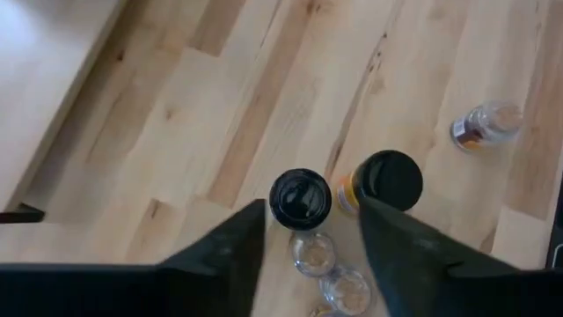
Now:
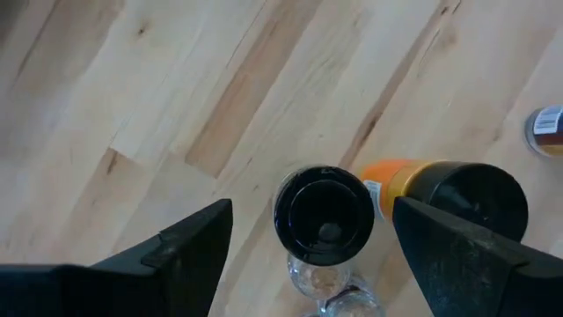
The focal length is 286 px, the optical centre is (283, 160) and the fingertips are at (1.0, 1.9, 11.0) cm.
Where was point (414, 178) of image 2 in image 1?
[355, 172]
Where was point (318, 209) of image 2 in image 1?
[297, 194]
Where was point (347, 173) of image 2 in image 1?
[311, 170]
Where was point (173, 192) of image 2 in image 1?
[201, 223]
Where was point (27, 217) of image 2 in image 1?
[96, 257]
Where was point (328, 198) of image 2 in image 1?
[302, 186]
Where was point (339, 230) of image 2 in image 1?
[312, 204]
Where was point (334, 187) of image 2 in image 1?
[304, 178]
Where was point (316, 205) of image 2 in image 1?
[296, 191]
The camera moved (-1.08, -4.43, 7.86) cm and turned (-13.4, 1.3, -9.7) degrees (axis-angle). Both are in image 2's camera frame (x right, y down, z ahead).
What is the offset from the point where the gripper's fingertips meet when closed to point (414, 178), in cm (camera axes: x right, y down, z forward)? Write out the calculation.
In image 1: (355, 172)
Lens distortion: small
With the camera's turn undone = (355, 172) rotated by (13.4, -1.3, 9.7) degrees = (352, 117)
Parallax in x = 352 - 414 = -62 px
Pixels from centre = 352 - 283 = 69 px
Depth = (focal length * move right - pixels from centre * move ahead) / parallax = (286 * (-1.08) - 69 * 7.86) / (-62) = (-308.88 - 542.34) / (-62) = -851.22 / (-62) = 13.7 cm
Right of the camera = (x - centre x) * depth / focal length = (414 - 283) * 13.7 / 286 = 6.3 cm
Down from the camera = (y - centre y) * depth / focal length = (178 - 160) * 13.7 / 286 = 0.9 cm
Offset = (right, down, depth) - fingertips = (6.3, 0.9, 13.7) - (1.0, 1.9, 11.0) = (5.3, -1.0, 2.7) cm
Between the fingers? no
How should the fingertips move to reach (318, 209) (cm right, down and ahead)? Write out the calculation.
In image 1: (297, 194)
Lens distortion: small
With the camera's turn undone = (297, 194) rotated by (13.4, -1.3, 9.7) degrees = (290, 128)
Parallax in y = 128 - 209 = -81 px
Pixels from centre = 128 - 160 = -32 px
Depth = (focal length * move down - pixels from centre * move ahead) / parallax = (286 * (-4.43) - (-32) * 7.86) / (-81) = (-1266.98 - (-251.52)) / (-81) = -1015.46 / (-81) = 12.5 cm
Right of the camera = (x - centre x) * depth / focal length = (318 - 283) * 12.5 / 286 = 1.5 cm
Down from the camera = (y - centre y) * depth / focal length = (209 - 160) * 12.5 / 286 = 2.1 cm
Offset = (right, down, depth) - fingertips = (1.5, 2.1, 12.5) - (1.0, 1.9, 11.0) = (0.5, 0.2, 1.5) cm
Between the fingers? maybe
